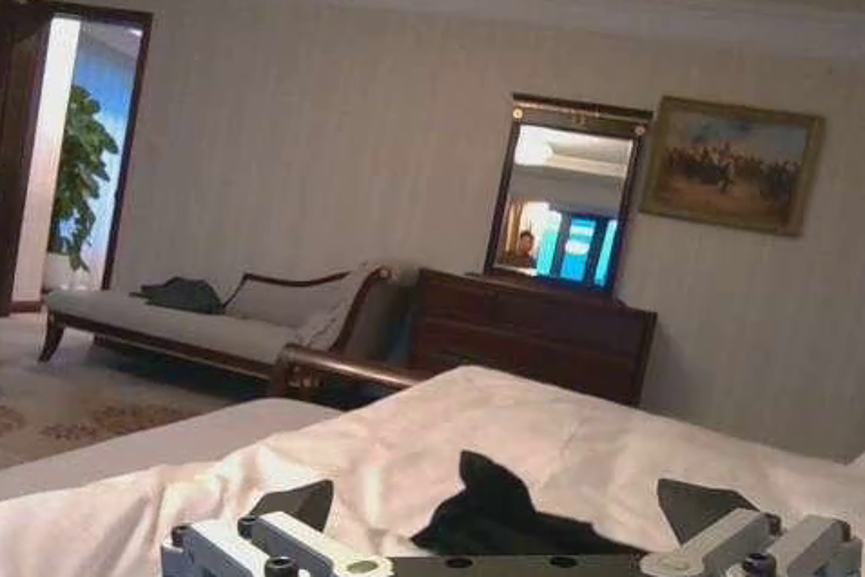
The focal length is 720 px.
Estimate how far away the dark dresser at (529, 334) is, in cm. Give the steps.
True span ~ 111.8 cm
Edge pixels: (414, 315), (648, 354)
Span in the image = sqrt((648 - 414)**2 + (354 - 315)**2) = 237 px
Distance from the camera = focal length * true span / span in the image = 720 * 111.8 / 237 = 339.6 cm
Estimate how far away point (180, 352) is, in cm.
357.3
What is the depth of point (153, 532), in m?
0.62
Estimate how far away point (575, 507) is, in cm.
88.8
